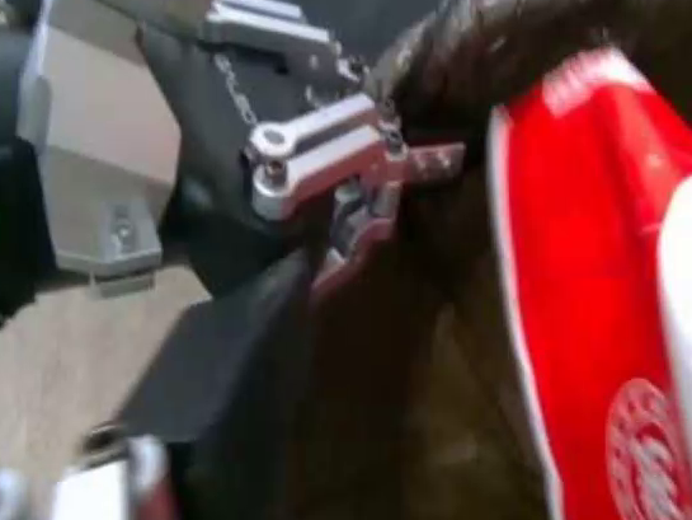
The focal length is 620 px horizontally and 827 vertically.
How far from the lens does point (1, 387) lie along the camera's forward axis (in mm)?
737

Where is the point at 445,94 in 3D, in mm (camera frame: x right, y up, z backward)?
(37, 46, -231)

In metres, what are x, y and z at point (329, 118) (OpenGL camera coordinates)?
(-0.005, 0.034, -0.209)

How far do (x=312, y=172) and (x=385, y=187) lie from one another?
0.032 metres

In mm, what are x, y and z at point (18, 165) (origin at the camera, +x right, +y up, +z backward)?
(-86, 19, -184)

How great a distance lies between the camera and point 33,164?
0.184 m

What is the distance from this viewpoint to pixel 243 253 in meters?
0.204

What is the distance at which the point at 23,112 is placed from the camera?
180mm

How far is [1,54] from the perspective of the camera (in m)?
0.184

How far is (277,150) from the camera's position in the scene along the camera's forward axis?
0.649 feet

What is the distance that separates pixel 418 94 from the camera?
23.1cm

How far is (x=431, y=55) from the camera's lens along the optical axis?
22.3cm

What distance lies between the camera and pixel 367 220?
22.3 cm
